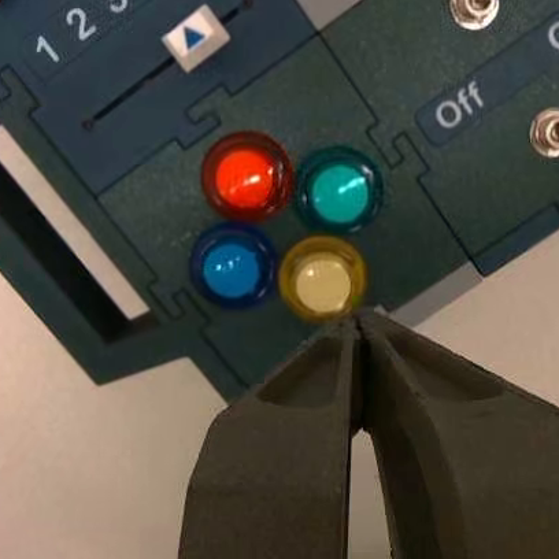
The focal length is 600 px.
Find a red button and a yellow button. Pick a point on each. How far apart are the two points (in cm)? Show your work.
Red button: at (250, 176), depth ≈ 20.3 cm
Yellow button: at (322, 281), depth ≈ 21.2 cm
Gap across the image ≈ 4.4 cm
Depth gap = 21.2 − 20.3 = 0.9 cm
Total distance = √(gap across the image² + depth gap²) = √(4.4² + 0.9²) = 4.5 cm
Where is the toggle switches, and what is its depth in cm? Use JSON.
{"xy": [558, 132], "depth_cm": 20.6}
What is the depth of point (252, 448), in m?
0.08
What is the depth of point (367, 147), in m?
0.21
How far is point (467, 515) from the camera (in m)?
0.07
